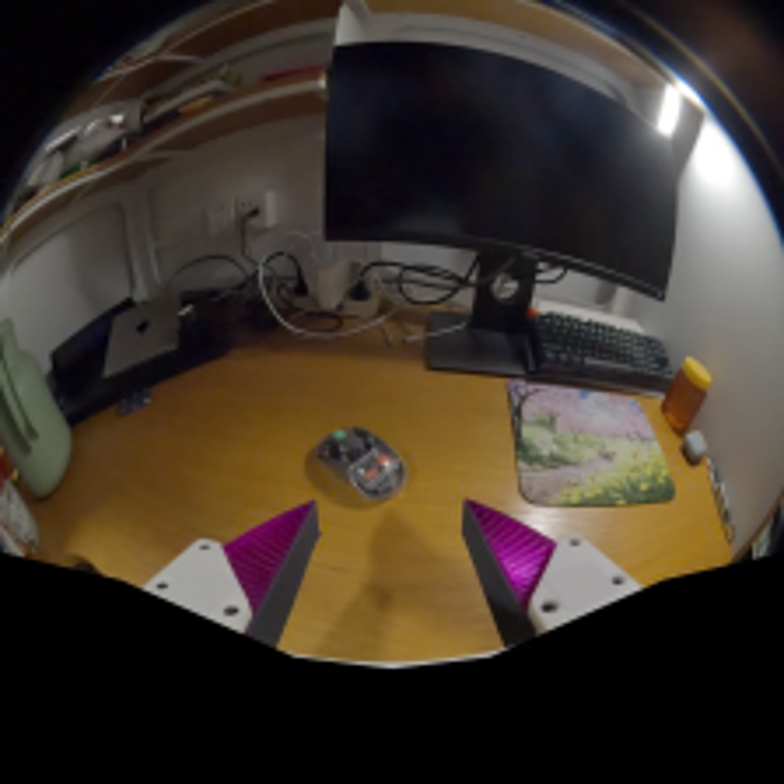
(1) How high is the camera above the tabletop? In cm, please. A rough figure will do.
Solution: 26 cm
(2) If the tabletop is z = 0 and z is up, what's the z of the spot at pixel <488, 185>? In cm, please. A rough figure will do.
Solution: 27 cm
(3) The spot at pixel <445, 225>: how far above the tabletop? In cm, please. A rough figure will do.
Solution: 21 cm
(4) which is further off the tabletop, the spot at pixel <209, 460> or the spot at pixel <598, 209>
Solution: the spot at pixel <598, 209>
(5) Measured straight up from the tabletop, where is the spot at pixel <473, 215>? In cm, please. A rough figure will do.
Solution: 23 cm
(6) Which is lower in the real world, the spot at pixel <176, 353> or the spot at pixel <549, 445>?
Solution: the spot at pixel <549, 445>
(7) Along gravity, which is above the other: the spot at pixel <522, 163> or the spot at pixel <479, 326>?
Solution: the spot at pixel <522, 163>
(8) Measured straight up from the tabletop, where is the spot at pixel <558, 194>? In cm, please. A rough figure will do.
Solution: 28 cm
